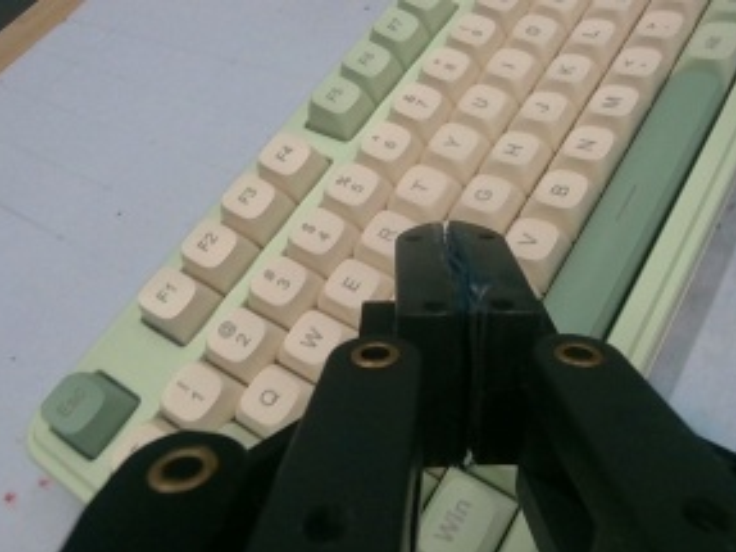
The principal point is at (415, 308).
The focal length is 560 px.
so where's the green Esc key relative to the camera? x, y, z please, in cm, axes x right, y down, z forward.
(-8.7, 2.5, 14.6)
